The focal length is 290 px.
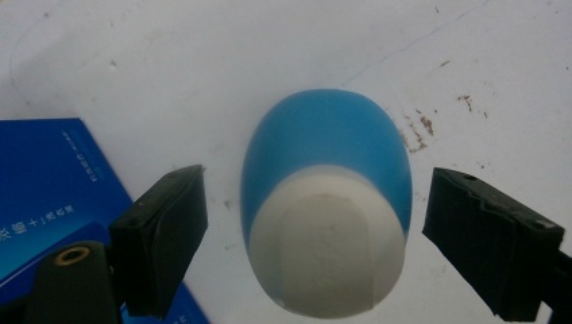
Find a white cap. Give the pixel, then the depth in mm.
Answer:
(324, 249), 57 mm

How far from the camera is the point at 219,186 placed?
0.854ft

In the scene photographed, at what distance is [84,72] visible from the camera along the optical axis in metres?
0.254

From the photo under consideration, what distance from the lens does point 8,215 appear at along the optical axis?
0.173 m

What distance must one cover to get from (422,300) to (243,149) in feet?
0.687

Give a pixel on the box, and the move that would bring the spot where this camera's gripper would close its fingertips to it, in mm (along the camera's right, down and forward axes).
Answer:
(47,182), offset (-177, 7, 90)

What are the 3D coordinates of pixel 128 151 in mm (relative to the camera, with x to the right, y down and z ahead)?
(-142, -9, 263)

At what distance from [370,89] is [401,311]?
200 mm

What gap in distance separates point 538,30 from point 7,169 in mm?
377

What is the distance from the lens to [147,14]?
9.44 inches

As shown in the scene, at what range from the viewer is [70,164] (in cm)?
22.8

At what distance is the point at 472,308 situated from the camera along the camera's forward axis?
258mm

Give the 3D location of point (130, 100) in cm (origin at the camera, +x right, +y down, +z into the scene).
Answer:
(-13.6, -5.4, 25.4)

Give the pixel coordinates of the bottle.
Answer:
(324, 135)

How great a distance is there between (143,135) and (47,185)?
8.0 cm

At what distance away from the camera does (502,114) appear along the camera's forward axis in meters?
0.226

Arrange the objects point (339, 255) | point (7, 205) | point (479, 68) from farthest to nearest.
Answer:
point (479, 68) > point (7, 205) > point (339, 255)

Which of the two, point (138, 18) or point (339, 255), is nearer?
point (339, 255)

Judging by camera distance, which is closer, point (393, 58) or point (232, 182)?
point (393, 58)

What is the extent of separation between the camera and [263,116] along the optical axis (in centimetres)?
24.5
